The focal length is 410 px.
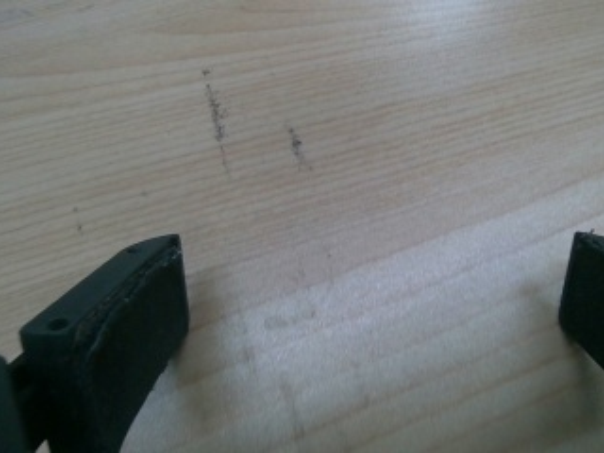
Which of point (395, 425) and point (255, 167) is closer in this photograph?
point (395, 425)

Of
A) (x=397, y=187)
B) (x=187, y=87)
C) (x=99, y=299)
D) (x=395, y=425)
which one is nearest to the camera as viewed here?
(x=99, y=299)

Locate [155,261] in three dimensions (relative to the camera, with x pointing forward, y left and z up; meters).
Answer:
(0.078, 0.027, -0.007)

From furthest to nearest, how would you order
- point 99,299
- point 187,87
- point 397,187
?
point 187,87
point 397,187
point 99,299

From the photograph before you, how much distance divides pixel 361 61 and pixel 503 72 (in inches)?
1.80

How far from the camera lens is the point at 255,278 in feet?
0.349

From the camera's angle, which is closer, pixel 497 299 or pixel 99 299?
pixel 99 299

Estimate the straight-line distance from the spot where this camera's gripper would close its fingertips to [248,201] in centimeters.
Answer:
3.5

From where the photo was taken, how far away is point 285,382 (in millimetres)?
95

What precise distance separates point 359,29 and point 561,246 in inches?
3.77

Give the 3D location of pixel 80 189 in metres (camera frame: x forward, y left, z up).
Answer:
(0.123, 0.064, 0.011)

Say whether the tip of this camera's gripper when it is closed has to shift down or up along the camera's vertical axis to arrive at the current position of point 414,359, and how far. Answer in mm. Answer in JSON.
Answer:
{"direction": "down", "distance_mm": 24}

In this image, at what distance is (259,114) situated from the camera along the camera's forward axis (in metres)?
0.129

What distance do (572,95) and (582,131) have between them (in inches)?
0.54

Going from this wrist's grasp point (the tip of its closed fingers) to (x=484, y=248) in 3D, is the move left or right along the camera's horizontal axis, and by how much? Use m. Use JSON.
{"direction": "right", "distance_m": 0.030}

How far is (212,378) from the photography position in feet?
0.318

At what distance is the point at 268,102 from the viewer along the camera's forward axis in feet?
0.427

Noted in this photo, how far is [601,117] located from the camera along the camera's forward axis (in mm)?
117

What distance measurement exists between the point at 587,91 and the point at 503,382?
94mm

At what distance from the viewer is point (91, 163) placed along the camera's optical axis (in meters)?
0.126

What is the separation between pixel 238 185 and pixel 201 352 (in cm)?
4.6

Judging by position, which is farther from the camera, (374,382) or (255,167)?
(255,167)

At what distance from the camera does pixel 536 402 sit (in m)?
0.088

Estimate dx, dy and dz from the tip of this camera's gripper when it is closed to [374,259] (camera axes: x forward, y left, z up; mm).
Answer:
(-7, -2, -1)

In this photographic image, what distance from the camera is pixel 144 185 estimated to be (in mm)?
121

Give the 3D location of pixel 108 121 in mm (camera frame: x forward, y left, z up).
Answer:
(132, 61, 33)

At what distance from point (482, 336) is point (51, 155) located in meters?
0.132
